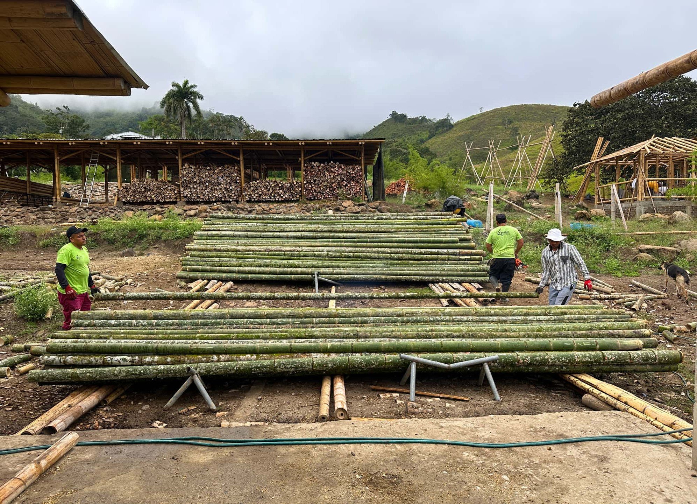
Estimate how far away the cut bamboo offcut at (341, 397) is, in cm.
348.2
